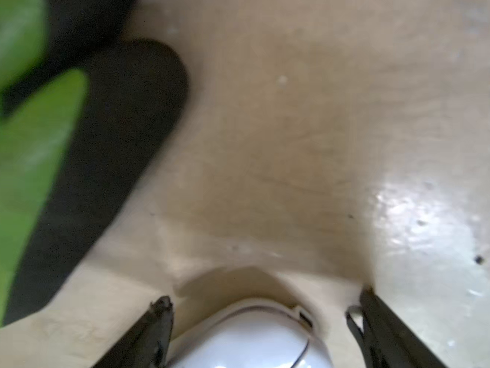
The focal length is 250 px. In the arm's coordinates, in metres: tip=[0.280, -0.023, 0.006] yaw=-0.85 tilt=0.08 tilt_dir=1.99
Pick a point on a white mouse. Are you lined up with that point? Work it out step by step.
White mouse: pixel (255, 350)
Spot straight below the gripper: (272, 310)
Offset right in the image ≈ -0.005 m
Offset up in the image ≈ 0.002 m
Image right, in the arm's axes = (cos(yaw), sin(yaw)) = (cos(-0.85), sin(-0.85)) = (0.660, -0.751)
Image up, in the arm's axes = (-sin(yaw), cos(yaw)) = (0.751, 0.660)
Move = offset right × image right + offset up × image up = -0.005 × (0.660, -0.751) + 0.002 × (0.751, 0.660) = (-0.002, 0.005) m
New position = tip + move = (0.280, -0.023) + (-0.002, 0.005) = (0.278, -0.018) m
Distance to move = √((-0.002)² + 0.005²) = 0.005 m
Lined up (within 0.02 m)? 0.005 < 0.02, so yes
